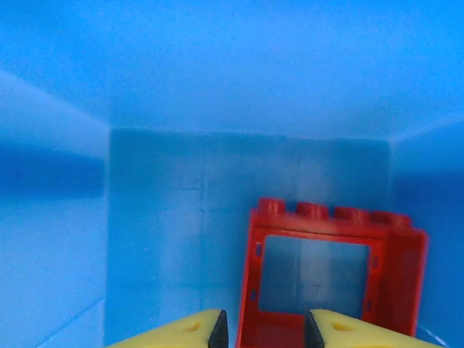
**Question:** What is the lateral distance, with direction, from the gripper tips to the blue bin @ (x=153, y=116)?
Options: 1.6 inches right | 1.6 inches left
**Answer:** 1.6 inches left

**Question:** Going by the picture from the wrist, should the gripper shift up or shift down to point at the blue bin?
Options: down | up
**Answer:** up

**Question:** The blue bin: how far in front of the fingers, along the direction the hand points?
Options: 2.2 inches | 3.5 inches | 5.7 inches | 9.3 inches
**Answer:** 2.2 inches

